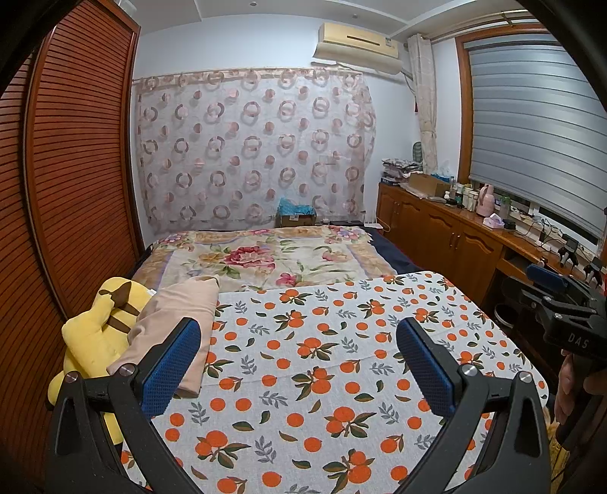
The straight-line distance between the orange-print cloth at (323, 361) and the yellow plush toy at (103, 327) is 52 cm.
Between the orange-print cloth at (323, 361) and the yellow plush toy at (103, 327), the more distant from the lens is the yellow plush toy.
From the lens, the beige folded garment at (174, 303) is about 36 cm away.
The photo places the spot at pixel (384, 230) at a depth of 225 cm.
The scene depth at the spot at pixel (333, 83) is 170 cm.
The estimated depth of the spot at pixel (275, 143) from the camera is 190 cm.
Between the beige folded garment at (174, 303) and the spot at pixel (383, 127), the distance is 237 cm.
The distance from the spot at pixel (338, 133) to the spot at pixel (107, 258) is 201 cm.
